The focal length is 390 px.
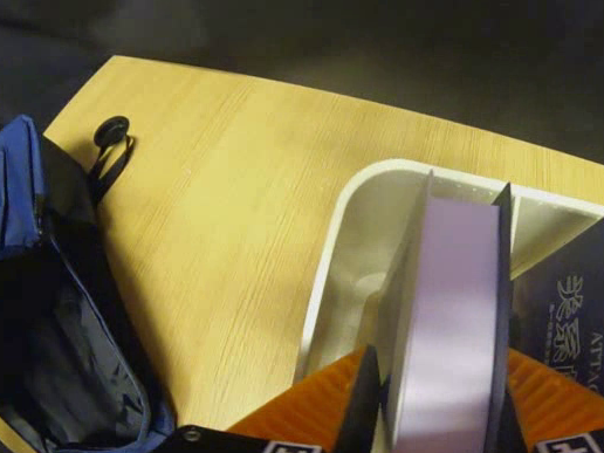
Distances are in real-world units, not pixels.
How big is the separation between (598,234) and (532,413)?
97 millimetres

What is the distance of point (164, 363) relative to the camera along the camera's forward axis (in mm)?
336

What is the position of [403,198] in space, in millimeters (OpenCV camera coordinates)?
(59, -19, 214)

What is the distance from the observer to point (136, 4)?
0.343 m

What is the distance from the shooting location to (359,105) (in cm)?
41.9

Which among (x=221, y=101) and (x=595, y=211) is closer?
(x=595, y=211)

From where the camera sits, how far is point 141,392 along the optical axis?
283 millimetres

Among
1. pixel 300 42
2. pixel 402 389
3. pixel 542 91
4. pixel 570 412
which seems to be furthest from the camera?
pixel 300 42

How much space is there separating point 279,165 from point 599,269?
33.4 centimetres

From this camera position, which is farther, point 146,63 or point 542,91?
point 146,63

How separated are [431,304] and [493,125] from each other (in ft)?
1.133

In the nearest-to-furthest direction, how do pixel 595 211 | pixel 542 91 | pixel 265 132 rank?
pixel 595 211 → pixel 542 91 → pixel 265 132

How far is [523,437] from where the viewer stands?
69 mm

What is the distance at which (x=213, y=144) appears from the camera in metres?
0.426

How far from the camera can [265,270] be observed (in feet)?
1.174

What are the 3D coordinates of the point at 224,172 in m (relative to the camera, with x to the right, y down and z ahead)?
(-0.089, -0.064, 0.409)

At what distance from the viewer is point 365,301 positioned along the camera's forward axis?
30.8cm

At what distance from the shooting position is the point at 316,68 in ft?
1.279

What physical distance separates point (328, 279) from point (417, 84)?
0.883 feet

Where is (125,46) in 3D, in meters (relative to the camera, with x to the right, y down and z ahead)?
(-0.290, -0.280, 0.458)

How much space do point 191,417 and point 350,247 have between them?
0.258 m

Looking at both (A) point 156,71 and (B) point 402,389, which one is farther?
(A) point 156,71

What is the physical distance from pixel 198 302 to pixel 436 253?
0.940ft
